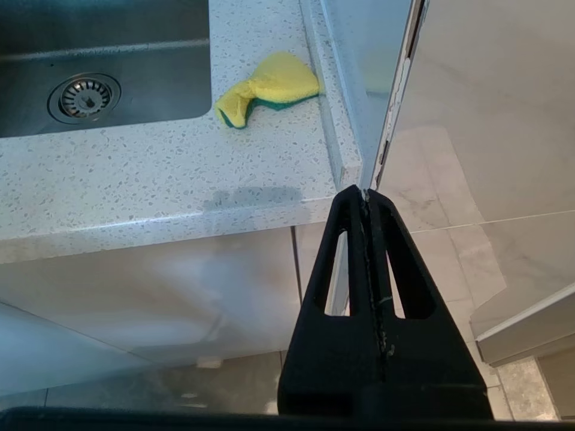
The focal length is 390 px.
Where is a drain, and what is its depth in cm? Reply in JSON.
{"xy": [83, 99], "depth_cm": 64.5}
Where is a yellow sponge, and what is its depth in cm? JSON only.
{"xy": [283, 84], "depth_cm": 35.2}
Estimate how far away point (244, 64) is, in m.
0.390
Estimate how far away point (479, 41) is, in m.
0.183
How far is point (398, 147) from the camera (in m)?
0.248
